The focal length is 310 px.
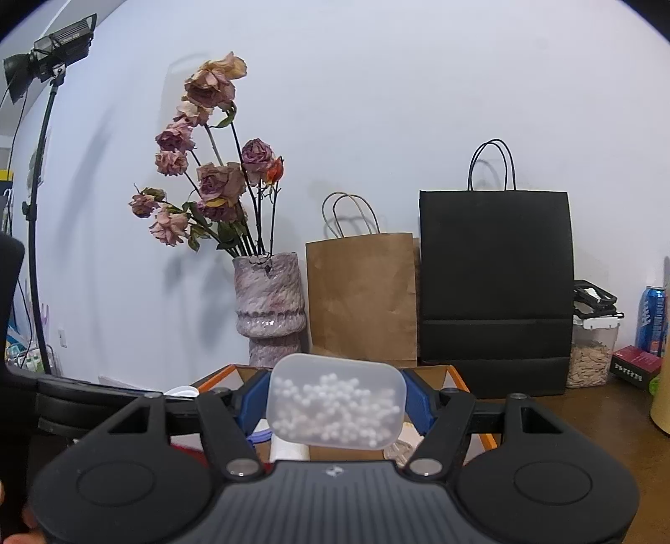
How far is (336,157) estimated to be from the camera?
22.81 inches

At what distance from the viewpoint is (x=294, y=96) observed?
0.583 metres

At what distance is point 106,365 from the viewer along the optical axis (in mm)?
943

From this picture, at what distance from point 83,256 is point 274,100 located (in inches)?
37.26

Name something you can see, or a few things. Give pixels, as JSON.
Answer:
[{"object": "stand", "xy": [43, 132]}]

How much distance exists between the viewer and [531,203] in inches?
15.39

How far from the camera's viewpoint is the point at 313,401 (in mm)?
116

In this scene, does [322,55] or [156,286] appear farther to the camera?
[156,286]

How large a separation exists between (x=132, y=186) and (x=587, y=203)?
1193mm

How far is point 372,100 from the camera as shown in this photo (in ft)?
1.760

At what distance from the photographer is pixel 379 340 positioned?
52.4cm

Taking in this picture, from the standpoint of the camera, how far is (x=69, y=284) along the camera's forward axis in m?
0.979

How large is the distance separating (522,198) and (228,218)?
468 millimetres

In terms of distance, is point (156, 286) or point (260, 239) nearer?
point (260, 239)

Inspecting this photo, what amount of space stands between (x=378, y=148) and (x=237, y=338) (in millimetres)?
524

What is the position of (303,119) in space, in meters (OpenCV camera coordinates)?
(-0.071, -0.396, 0.586)

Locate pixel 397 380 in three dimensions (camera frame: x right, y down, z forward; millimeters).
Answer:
(24, 31, 120)

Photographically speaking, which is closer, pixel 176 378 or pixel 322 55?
pixel 322 55
